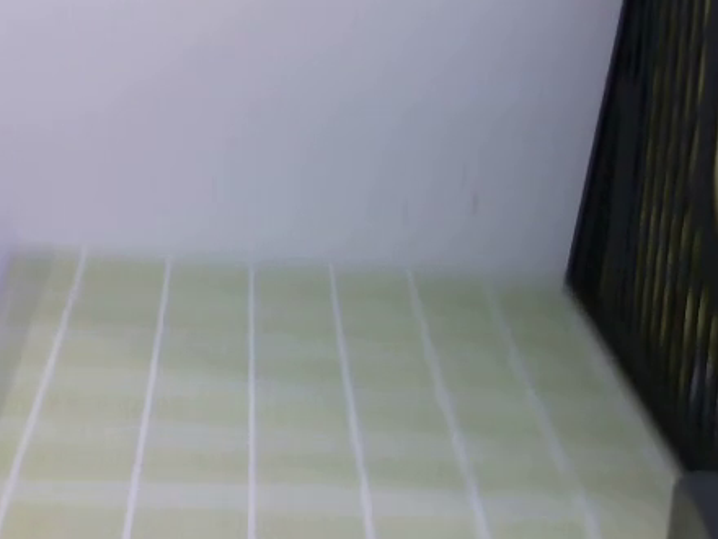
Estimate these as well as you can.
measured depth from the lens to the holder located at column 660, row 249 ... 51.7 centimetres.
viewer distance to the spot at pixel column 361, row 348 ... 54.1 centimetres.
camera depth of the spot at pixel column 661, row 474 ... 47.2 centimetres.
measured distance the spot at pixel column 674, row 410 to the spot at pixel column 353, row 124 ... 24.3 centimetres.
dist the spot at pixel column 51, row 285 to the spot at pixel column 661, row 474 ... 34.3 centimetres.
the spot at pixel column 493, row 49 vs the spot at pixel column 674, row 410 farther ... The spot at pixel column 493, row 49.
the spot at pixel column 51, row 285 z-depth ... 56.4 centimetres.
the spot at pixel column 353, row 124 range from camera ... 58.9 centimetres.
